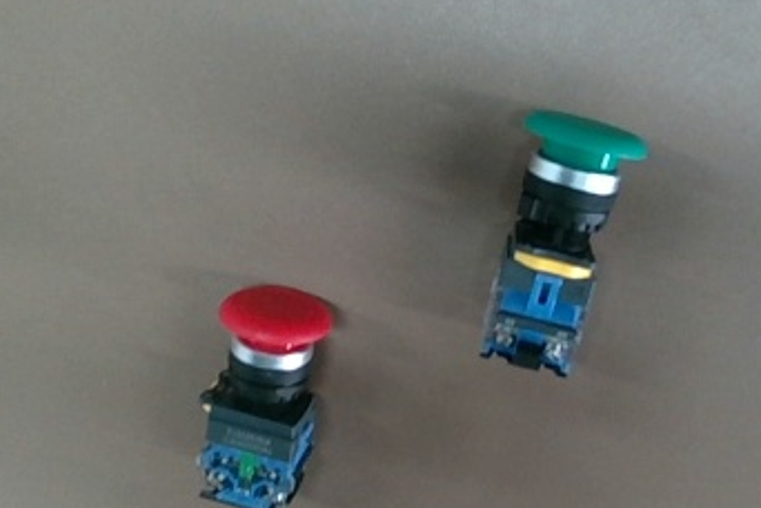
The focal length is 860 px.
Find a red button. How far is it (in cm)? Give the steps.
Pixel: (272, 319)
Endpoints: (221, 319), (332, 319)
Apparent size = 332 - 221 = 111 px
Physical size ≈ 3.8 cm
Depth = focal length × physical size / apparent size = 860 × 3.8 / 111 = 29.4 cm
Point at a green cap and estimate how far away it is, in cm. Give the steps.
Pixel: (584, 143)
Endpoints: (527, 131), (644, 160)
Apparent size = √((644 - 527)² + (160 - 131)²) = 121 px
Physical size ≈ 3.6 cm
Depth = focal length × physical size / apparent size = 860 × 3.6 / 121 = 25.6 cm
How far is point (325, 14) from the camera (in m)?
0.283
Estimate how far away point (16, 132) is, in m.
0.312
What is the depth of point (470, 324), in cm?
31.3
